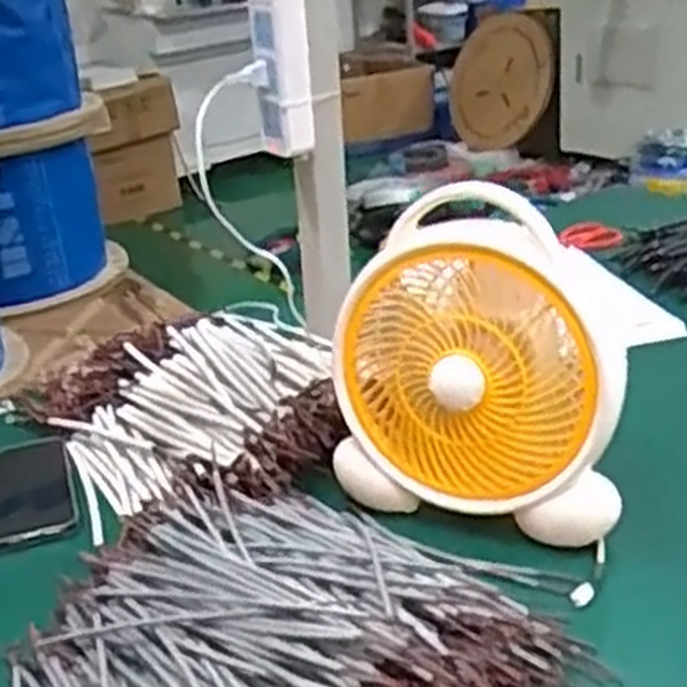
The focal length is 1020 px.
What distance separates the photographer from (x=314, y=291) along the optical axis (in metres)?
1.116

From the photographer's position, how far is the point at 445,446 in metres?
0.748

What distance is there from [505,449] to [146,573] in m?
0.264

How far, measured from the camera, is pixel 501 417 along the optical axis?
28.45 inches

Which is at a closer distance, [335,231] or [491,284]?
[491,284]

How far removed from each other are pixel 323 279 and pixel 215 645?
1.862 ft

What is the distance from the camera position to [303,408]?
2.797 feet

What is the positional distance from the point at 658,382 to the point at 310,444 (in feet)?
1.132

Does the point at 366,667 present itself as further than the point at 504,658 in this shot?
No

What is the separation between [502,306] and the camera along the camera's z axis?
2.580 feet

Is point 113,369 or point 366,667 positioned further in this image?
point 113,369

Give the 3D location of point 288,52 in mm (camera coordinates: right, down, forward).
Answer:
(-51, -269, 943)

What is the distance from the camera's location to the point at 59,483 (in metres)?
0.887

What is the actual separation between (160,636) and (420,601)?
158 millimetres

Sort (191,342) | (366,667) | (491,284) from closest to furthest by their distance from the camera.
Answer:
(366,667)
(491,284)
(191,342)

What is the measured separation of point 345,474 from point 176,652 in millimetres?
240

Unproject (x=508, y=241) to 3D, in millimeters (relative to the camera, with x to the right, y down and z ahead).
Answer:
(119, -73, 729)

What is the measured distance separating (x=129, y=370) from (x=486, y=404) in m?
0.389

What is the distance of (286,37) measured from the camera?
93.7 centimetres

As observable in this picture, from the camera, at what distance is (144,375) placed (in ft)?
3.052

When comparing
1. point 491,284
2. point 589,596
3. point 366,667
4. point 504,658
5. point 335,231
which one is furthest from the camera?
point 335,231

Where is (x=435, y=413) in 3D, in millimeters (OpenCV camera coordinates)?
(67, 51, 740)

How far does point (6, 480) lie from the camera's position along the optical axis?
0.905 meters
